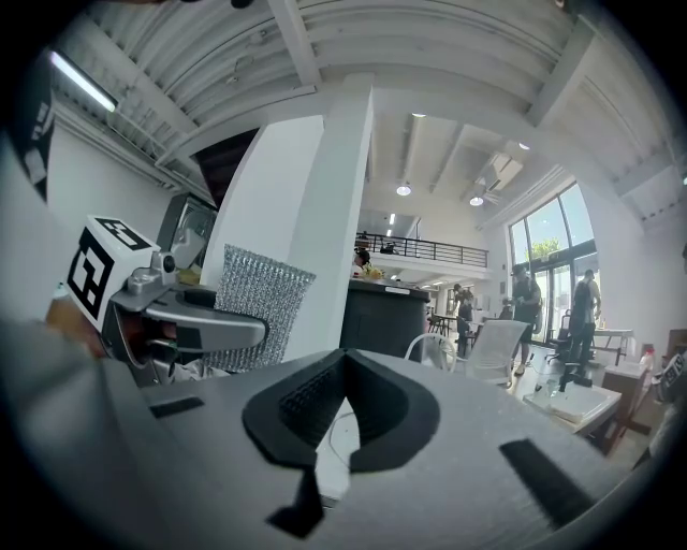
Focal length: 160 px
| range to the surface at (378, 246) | 6.85 m |
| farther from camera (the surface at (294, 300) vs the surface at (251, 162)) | The surface at (251, 162) |
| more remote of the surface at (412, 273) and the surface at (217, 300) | The surface at (412, 273) |
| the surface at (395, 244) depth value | 6.68 m |
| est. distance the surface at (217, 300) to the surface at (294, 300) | 0.07 m |
